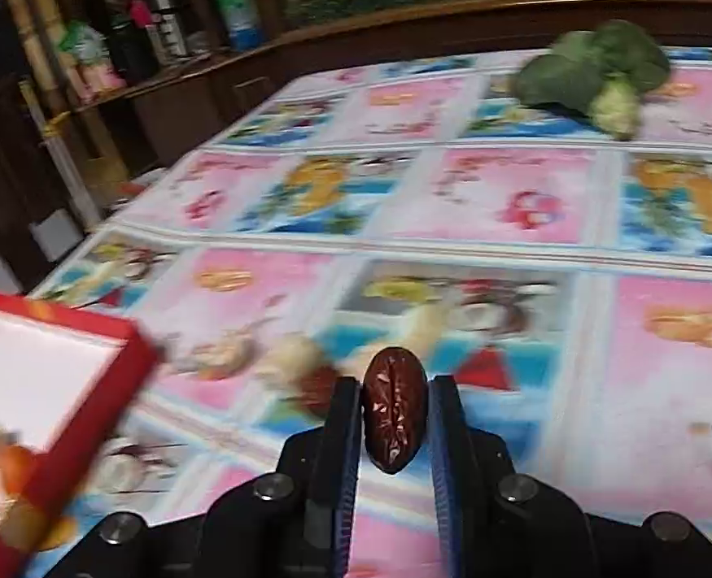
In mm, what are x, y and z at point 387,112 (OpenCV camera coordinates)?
(31, -181, 493)

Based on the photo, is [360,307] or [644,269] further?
[360,307]

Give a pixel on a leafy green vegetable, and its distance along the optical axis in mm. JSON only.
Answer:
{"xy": [600, 70], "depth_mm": 322}

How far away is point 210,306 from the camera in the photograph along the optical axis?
0.31m

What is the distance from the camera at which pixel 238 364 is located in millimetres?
254

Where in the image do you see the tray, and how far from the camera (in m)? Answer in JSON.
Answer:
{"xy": [14, 310], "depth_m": 0.344}

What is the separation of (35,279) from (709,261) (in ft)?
4.44

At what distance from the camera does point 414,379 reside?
0.403 ft

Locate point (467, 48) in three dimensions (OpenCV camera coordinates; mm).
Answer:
(275, -607, 1139)

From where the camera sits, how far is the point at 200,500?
0.20 meters

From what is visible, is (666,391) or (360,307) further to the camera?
(360,307)

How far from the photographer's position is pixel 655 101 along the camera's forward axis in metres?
0.36

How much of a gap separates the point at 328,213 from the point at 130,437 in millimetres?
206

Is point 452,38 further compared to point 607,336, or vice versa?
point 452,38

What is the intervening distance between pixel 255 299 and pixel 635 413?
219mm

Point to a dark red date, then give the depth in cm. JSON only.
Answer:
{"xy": [394, 409], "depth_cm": 11.7}

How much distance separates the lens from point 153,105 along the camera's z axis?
5.101 feet

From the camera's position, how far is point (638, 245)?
23.9 cm

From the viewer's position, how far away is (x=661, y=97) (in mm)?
359

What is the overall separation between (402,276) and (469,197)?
0.285 ft
